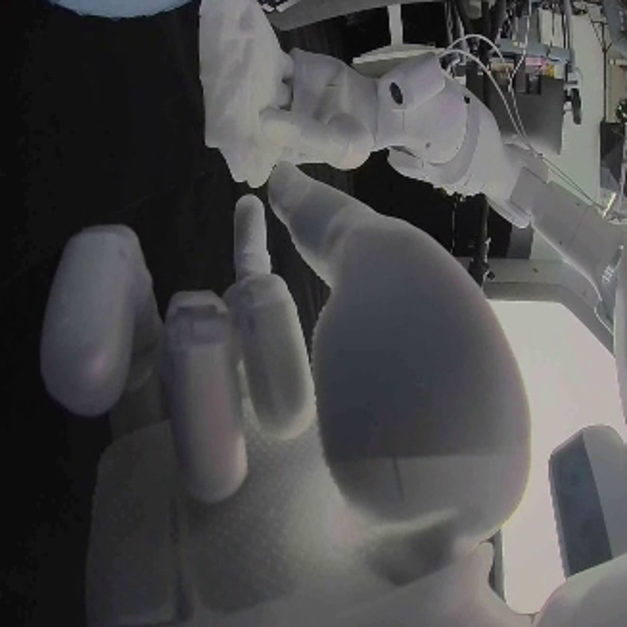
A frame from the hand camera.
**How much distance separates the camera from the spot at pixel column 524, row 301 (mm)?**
2086 millimetres

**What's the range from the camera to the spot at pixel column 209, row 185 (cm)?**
83.5 centimetres

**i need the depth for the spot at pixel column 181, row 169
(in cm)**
70.2 centimetres

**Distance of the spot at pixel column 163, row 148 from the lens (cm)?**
61.9 centimetres

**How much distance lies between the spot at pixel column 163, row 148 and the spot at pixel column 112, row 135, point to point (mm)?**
177 millimetres

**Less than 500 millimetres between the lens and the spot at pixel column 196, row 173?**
no

